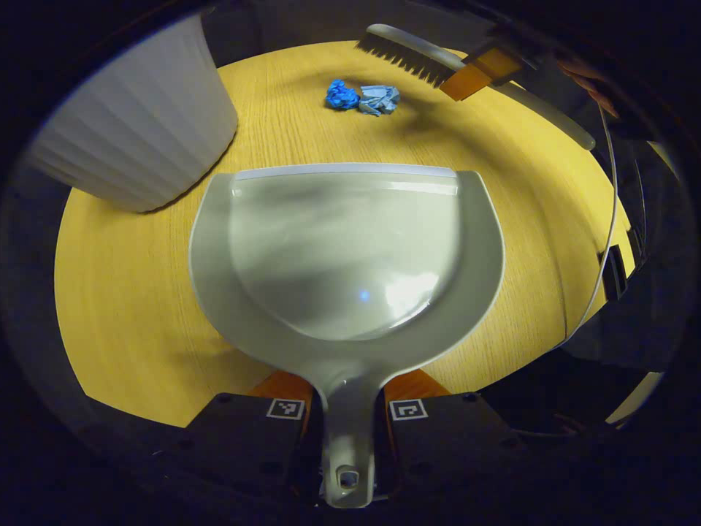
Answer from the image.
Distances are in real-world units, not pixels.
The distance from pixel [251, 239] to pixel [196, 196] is 9cm.
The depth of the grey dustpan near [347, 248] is 14cm.
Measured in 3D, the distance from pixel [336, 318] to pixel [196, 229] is 10cm.
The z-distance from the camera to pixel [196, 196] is 16cm.
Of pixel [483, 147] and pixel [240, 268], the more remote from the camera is pixel [483, 147].
